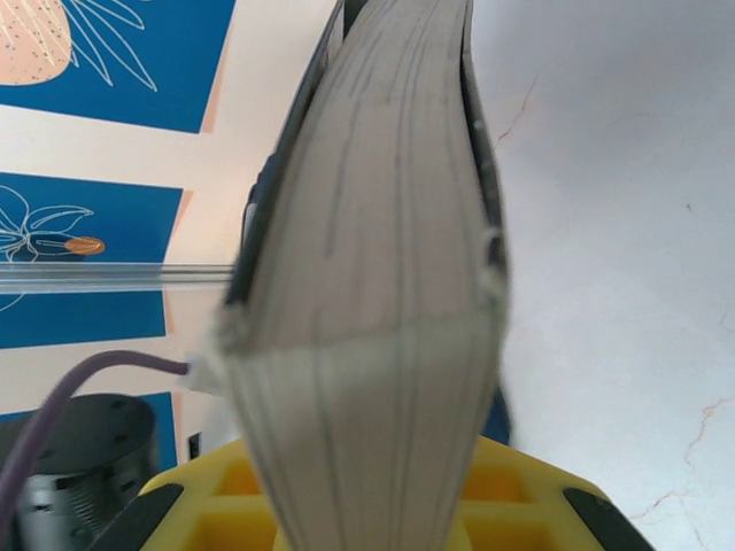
Work out how far point (504, 75) is from the camera's viewpoint. (Unit: cm)
32.6 centimetres.
Looking at this photo, what's the depth of point (108, 202), in cm?
68.6 centimetres.
What distance separates point (732, 163) from the camera, in cm?
21.1 centimetres.
Depth of point (229, 53) minus depth of point (554, 149), in cm?
21.8 centimetres.
